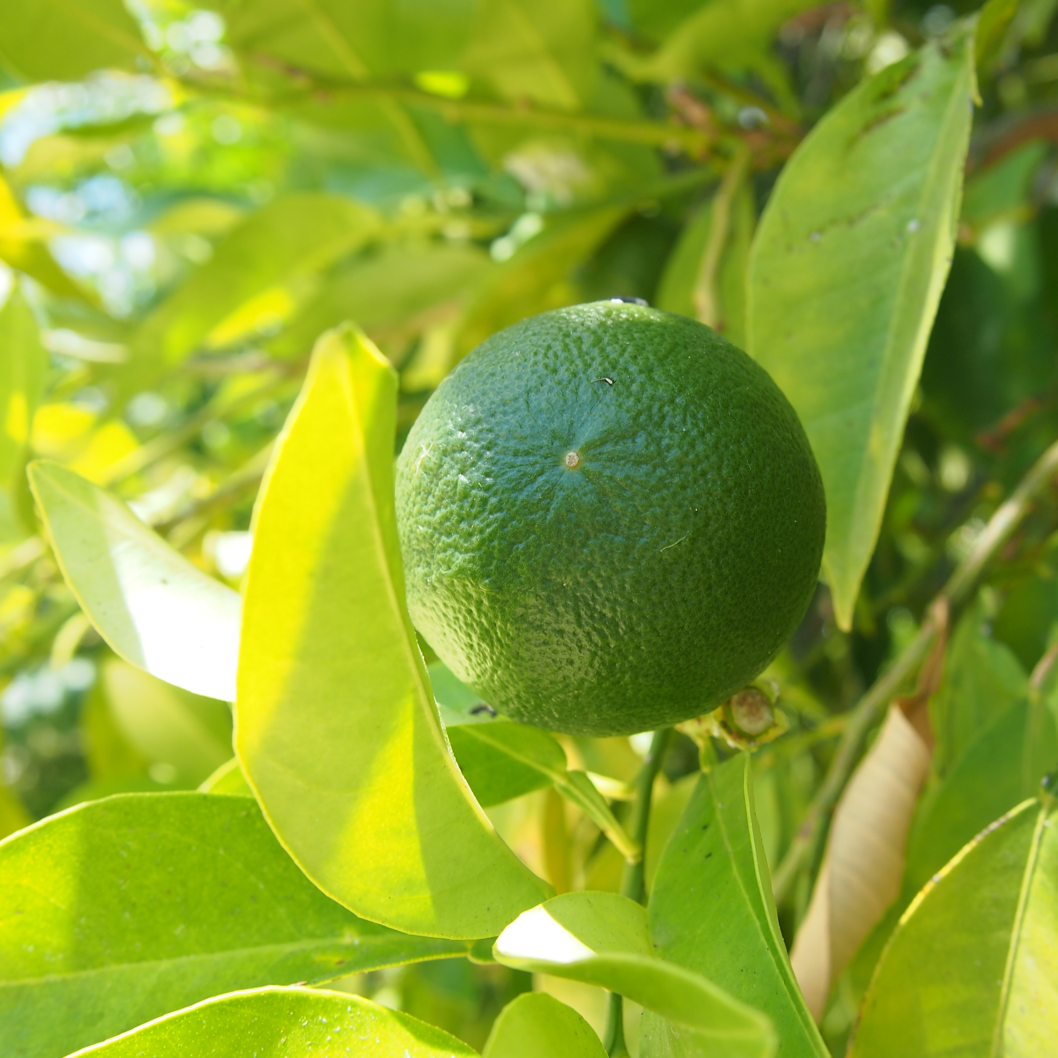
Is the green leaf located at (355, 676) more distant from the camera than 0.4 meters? No
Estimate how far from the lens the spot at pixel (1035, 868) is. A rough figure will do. Its depth is about 22 centimeters.
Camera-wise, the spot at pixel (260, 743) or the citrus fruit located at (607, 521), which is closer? The spot at pixel (260, 743).
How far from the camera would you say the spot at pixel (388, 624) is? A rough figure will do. About 17 centimeters.
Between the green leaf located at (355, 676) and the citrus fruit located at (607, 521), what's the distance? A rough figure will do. I'd say 4 centimeters.
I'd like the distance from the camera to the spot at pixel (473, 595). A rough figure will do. 21 centimeters from the camera.
